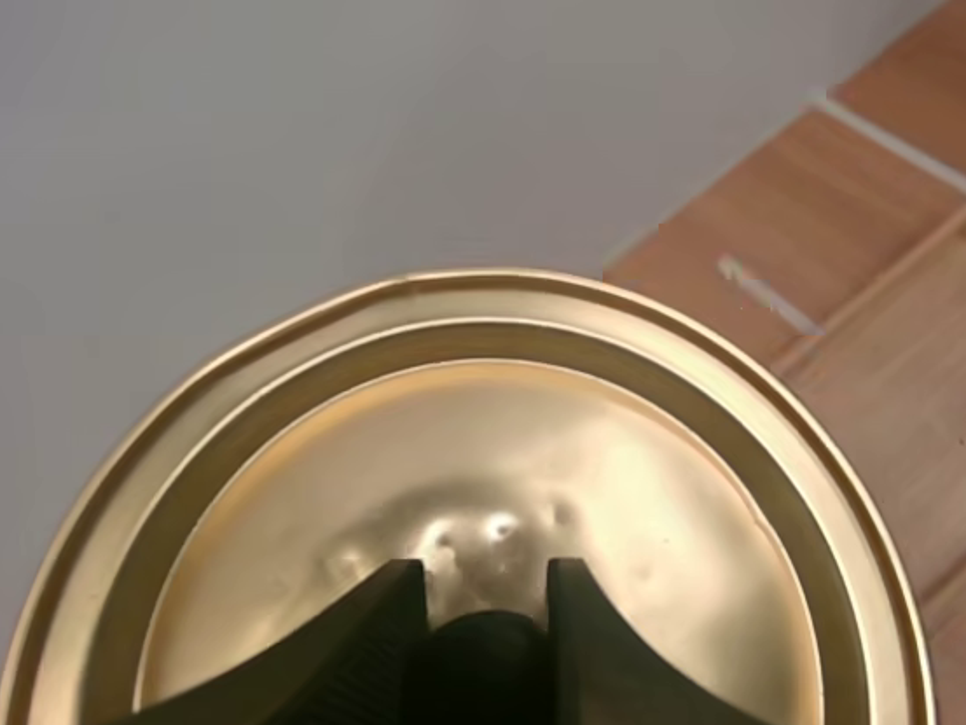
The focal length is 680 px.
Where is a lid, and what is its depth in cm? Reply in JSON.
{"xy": [479, 423], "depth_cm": 14.7}
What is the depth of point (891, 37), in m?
0.545
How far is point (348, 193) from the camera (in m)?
0.315
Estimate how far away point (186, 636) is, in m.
0.134
